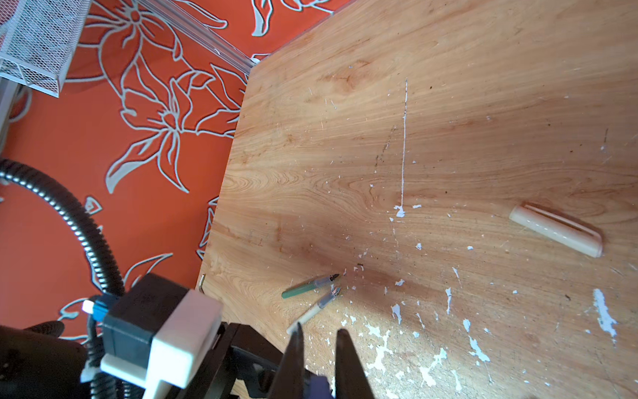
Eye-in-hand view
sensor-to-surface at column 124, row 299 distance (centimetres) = 11
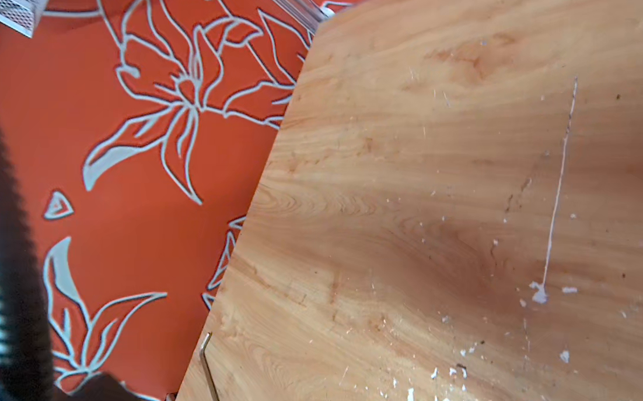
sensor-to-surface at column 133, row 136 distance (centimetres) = 69
